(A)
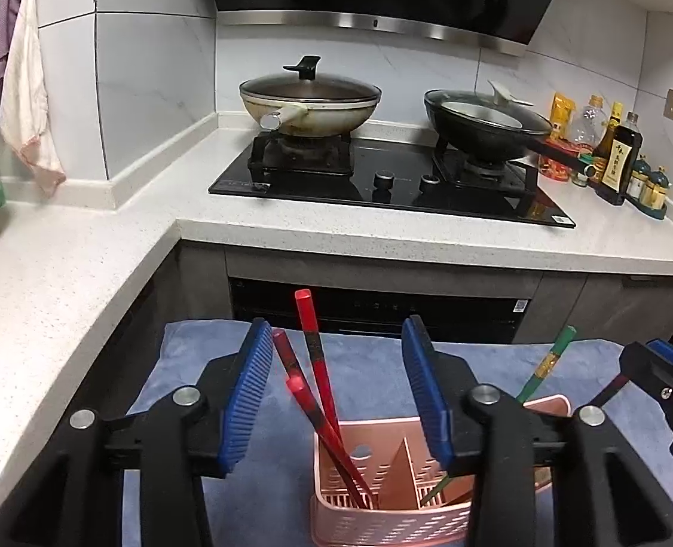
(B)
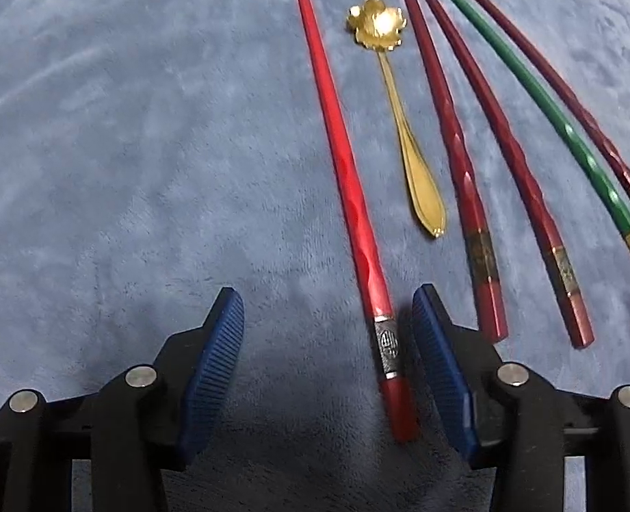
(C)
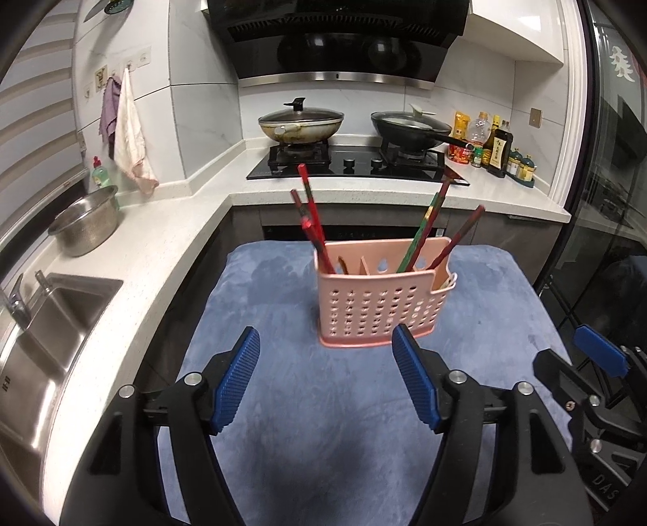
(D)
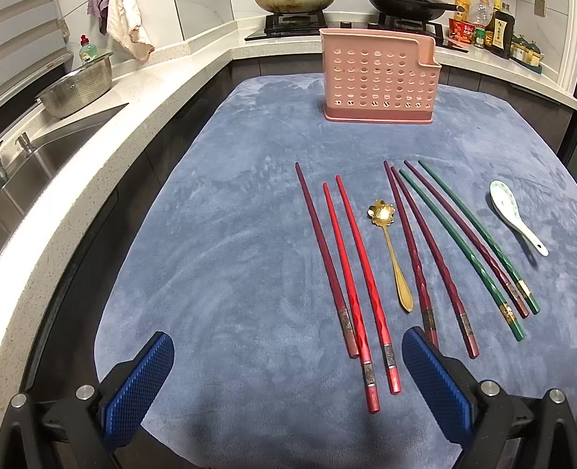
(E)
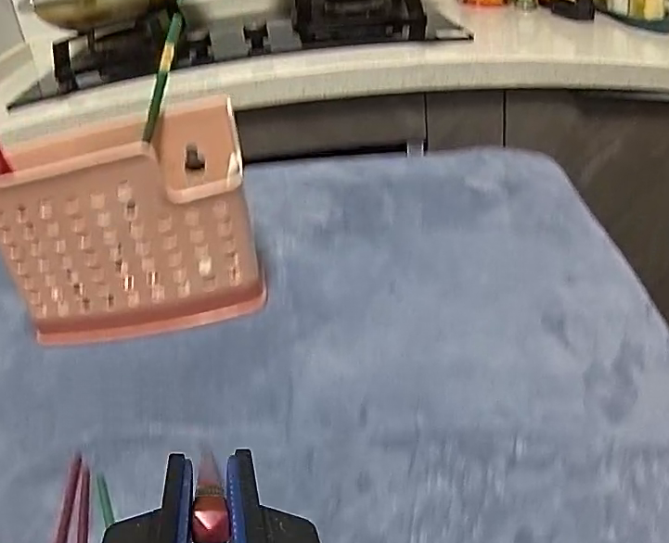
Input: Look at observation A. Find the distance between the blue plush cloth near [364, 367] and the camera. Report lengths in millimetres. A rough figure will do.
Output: 434
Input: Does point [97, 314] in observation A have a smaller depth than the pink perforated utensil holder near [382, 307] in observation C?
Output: No
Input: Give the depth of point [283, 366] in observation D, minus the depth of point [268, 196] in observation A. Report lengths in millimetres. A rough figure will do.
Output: -464
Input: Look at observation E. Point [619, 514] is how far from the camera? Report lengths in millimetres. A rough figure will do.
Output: 265
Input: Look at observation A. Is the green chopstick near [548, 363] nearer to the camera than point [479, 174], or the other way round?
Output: green chopstick near [548, 363]
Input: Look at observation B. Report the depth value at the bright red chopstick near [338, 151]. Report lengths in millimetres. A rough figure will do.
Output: 150
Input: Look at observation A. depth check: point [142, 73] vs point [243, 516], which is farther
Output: point [142, 73]
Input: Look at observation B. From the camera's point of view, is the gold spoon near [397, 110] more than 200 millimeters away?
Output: No
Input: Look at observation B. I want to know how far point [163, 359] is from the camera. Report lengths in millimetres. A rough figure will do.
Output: 90
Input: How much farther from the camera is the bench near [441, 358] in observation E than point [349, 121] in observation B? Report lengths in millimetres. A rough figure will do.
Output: 212
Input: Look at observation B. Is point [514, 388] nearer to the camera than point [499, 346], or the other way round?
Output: point [514, 388]
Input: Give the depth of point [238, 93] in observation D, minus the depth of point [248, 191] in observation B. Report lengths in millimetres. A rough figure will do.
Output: 386
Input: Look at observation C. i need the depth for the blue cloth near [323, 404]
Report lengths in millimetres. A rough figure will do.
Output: 287
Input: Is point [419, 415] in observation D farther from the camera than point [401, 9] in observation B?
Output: No
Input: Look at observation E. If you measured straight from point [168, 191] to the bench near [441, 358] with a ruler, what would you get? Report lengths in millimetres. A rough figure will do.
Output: 206
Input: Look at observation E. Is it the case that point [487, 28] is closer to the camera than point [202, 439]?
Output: No
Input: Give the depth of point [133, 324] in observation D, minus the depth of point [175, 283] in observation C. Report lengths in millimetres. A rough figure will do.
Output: -185
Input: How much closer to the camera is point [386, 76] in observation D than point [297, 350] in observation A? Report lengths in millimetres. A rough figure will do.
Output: 105
